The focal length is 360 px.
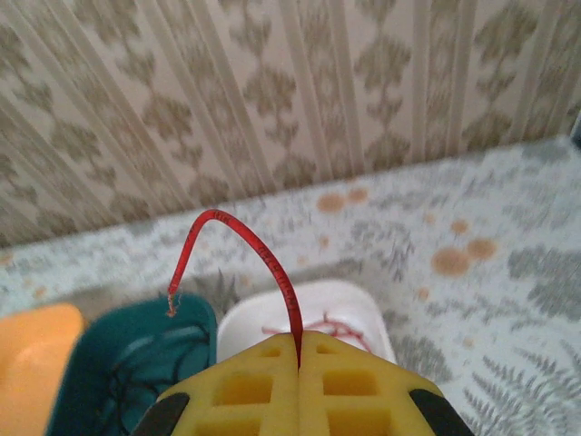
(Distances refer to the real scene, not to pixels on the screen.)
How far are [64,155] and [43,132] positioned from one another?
0.041m

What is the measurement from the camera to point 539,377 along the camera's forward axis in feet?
1.042

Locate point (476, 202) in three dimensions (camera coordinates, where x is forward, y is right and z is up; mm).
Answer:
(456, 237, 20)

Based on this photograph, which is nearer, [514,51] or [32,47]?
[32,47]

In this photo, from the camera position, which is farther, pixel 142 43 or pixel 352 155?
pixel 352 155

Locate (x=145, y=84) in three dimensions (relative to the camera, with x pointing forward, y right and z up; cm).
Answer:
(43.2, -18.1, 16.3)

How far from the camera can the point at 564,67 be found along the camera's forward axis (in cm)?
43.8

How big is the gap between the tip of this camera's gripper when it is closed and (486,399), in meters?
0.310

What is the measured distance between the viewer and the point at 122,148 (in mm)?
499

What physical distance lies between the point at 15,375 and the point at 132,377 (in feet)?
0.571

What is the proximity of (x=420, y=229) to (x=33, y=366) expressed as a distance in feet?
1.719

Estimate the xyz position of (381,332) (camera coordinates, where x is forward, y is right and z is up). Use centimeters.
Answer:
(31.3, 7.8, -10.2)

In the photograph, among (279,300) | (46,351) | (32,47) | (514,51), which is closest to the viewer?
(279,300)

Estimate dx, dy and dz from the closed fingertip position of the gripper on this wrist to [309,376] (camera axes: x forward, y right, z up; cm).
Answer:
(-2.5, 0.2, 0.5)

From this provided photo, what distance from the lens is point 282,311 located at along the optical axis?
383mm

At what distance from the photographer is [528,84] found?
454mm

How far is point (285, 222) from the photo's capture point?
512 millimetres

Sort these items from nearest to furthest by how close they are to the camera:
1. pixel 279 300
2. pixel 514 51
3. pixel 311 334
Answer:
pixel 311 334 → pixel 279 300 → pixel 514 51

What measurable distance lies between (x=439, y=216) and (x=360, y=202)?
107 mm

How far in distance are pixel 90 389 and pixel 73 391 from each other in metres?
0.023

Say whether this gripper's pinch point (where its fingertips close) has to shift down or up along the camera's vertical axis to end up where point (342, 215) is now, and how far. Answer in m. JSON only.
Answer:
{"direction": "up", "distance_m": 0.038}

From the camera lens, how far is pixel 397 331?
14.76 inches

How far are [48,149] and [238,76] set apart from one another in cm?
29.5

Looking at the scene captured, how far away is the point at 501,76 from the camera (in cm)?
44.4

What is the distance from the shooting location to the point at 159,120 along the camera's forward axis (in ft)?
1.538

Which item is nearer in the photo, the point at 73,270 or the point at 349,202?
the point at 349,202

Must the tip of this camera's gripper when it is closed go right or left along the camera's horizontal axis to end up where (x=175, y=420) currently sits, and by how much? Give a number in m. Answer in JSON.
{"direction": "left", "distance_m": 0.020}
